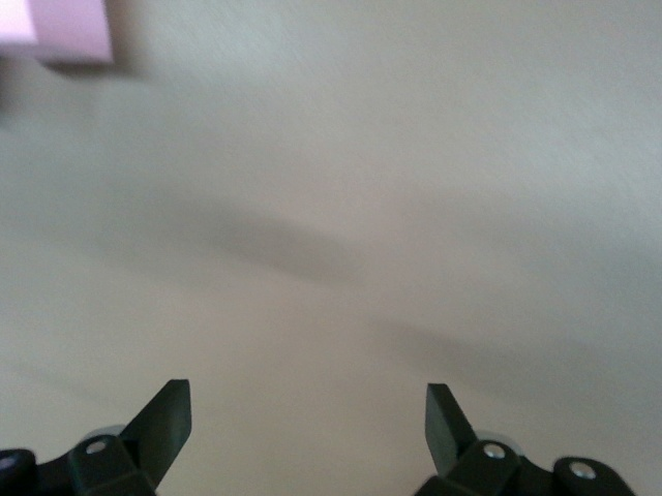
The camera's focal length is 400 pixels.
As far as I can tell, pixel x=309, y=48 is 0.25 m from the camera.
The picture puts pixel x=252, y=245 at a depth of 0.29 m.
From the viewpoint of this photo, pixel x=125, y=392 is 0.35 m away.
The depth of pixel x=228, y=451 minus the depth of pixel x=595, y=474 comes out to 0.26 m.
